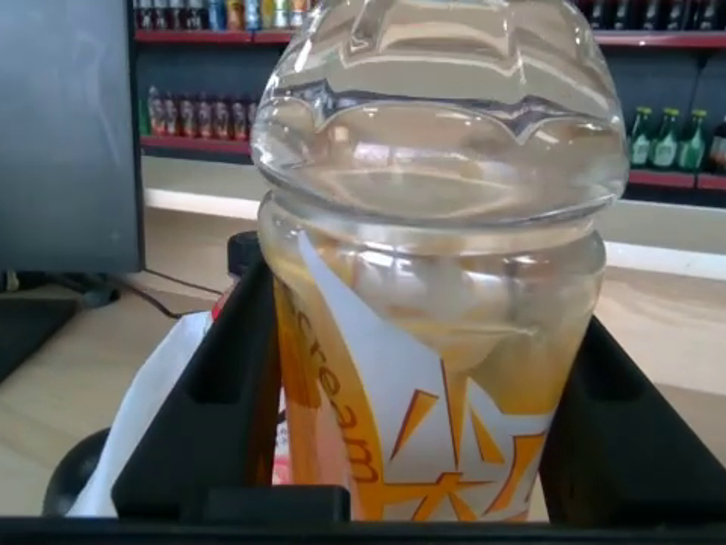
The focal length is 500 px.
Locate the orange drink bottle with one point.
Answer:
(439, 227)

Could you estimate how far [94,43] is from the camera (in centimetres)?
43.7

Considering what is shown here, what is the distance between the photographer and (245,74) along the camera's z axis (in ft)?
5.962

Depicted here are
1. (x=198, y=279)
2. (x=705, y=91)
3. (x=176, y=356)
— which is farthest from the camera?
(x=705, y=91)

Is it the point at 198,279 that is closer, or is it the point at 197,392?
the point at 197,392

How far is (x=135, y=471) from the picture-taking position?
6.7 cm

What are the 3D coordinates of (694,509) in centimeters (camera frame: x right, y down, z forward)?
(4.3, 3.1, 6.4)

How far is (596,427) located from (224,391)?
0.060 meters

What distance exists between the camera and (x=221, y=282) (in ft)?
2.038

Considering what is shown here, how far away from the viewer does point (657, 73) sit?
158.2 cm

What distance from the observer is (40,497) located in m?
0.362

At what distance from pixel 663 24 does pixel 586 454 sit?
1.784 m

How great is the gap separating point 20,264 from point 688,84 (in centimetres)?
185.0

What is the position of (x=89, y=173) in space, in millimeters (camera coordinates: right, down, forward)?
(-254, -92, 456)

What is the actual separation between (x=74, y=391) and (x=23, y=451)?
0.077 meters

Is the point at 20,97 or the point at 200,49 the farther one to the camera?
the point at 200,49

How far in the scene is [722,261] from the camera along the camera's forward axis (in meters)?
0.351

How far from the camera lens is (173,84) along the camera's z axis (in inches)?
72.83
